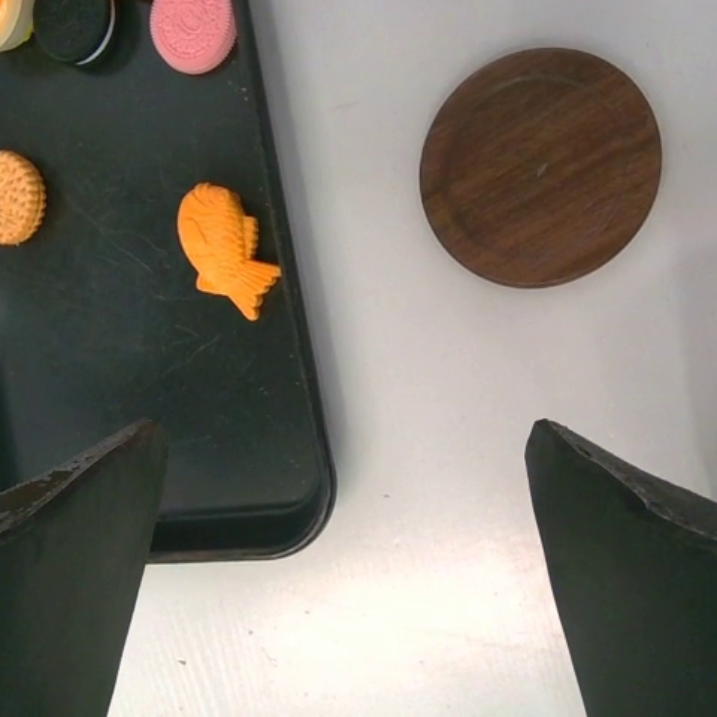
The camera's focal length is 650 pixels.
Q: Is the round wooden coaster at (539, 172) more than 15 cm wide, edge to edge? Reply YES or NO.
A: NO
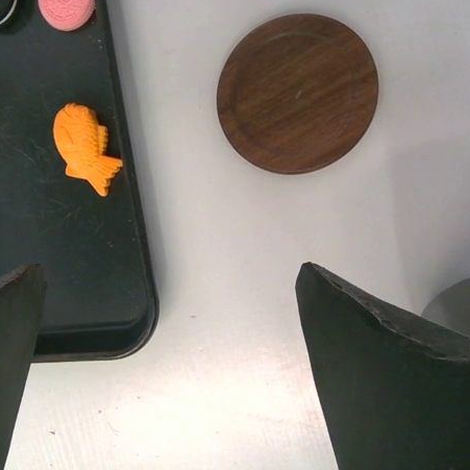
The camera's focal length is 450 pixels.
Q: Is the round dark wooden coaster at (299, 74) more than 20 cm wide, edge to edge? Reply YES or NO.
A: NO
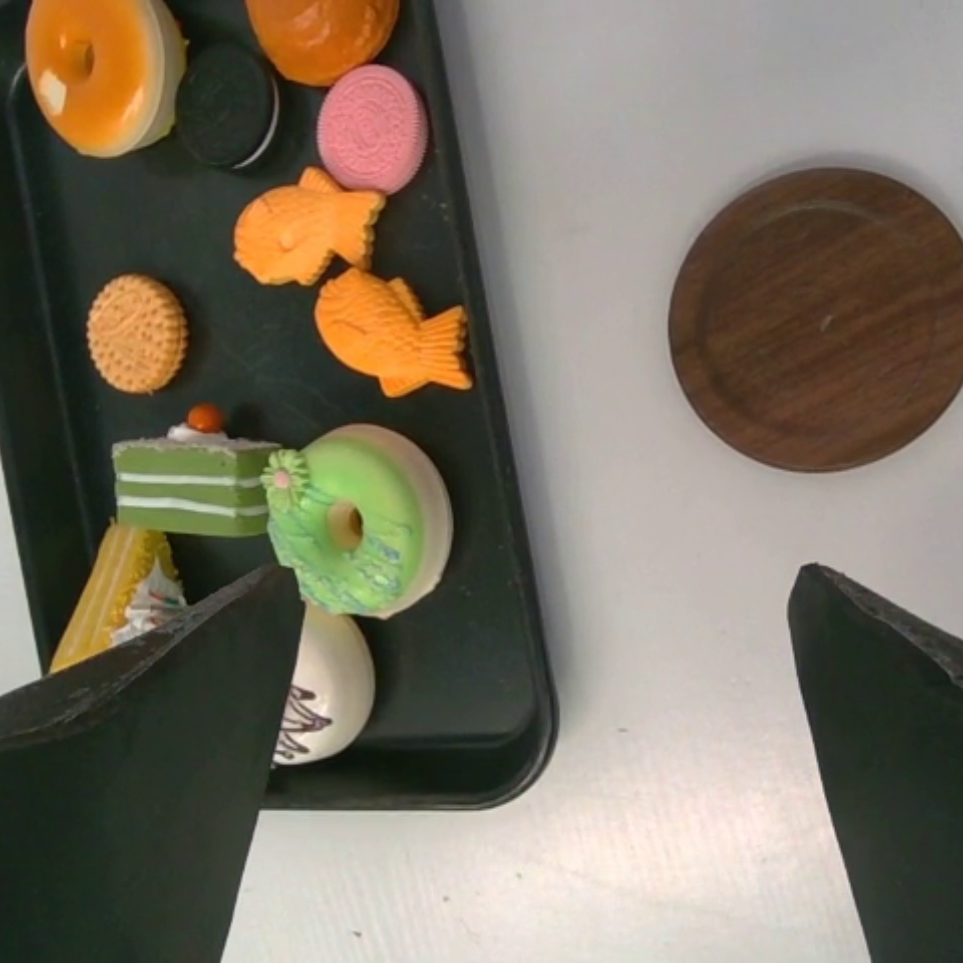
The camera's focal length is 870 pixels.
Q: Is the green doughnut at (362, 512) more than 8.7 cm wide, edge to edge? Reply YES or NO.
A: NO
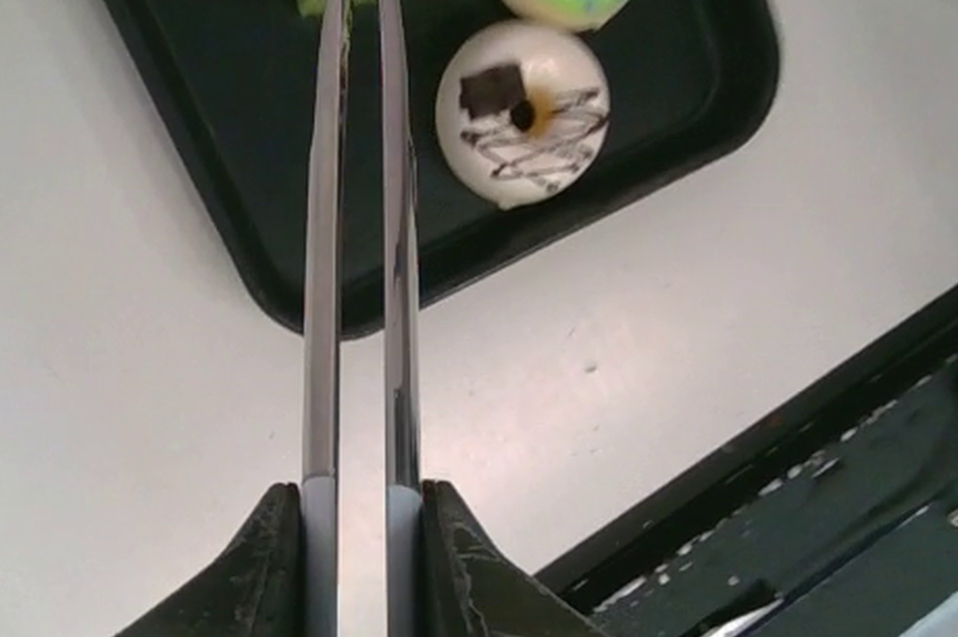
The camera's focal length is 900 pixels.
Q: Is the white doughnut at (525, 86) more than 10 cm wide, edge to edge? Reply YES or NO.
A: NO
